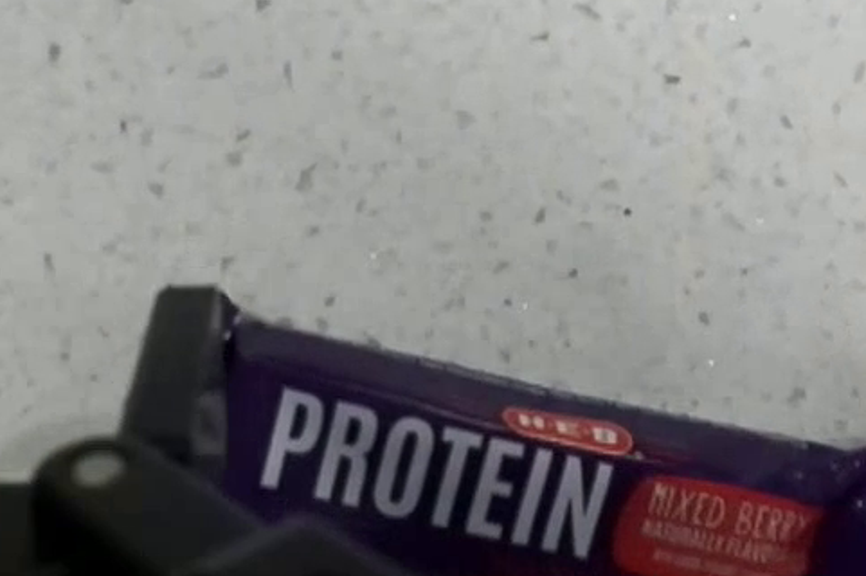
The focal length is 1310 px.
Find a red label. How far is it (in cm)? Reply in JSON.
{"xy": [712, 535], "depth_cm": 21.8}
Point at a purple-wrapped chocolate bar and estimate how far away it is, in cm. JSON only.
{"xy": [551, 499], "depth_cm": 21.7}
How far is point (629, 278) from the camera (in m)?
0.229
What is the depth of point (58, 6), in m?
0.221
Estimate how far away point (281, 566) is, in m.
0.092
